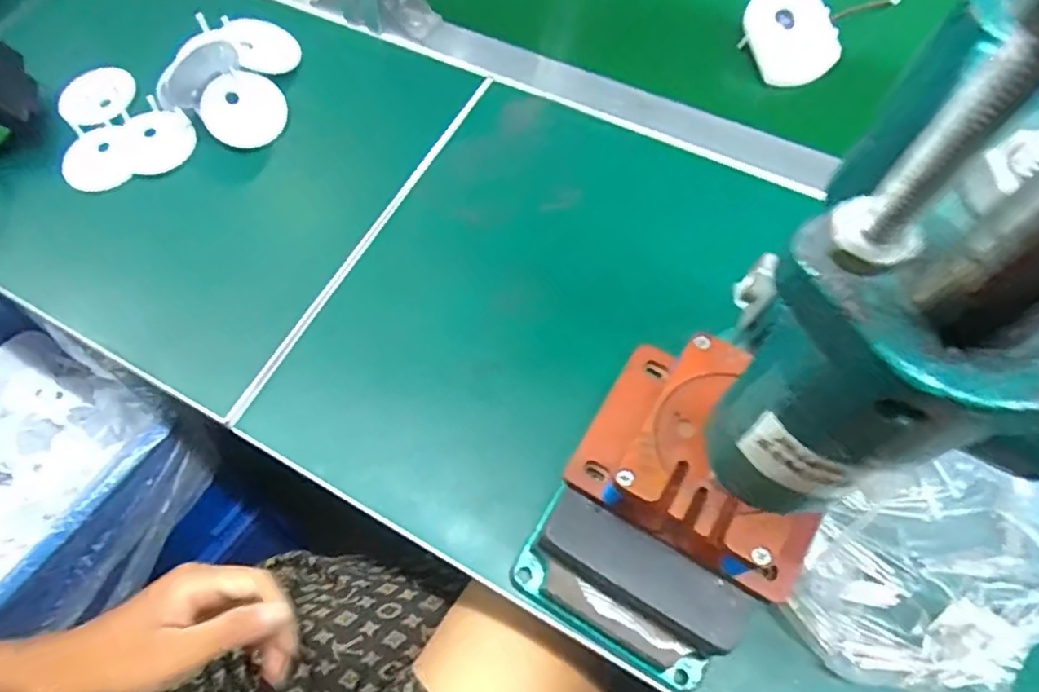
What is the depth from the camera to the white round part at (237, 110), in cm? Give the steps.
Opposite edges: (196, 110), (288, 110)
Physical size across the view ≈ 7.0 cm
Size in pixels = 288 - 196 = 92 px
Focal length ≈ 650 px
Distance = focal length · physical size / size in pixels = 650 · 7.0 / 92 = 49.5 cm
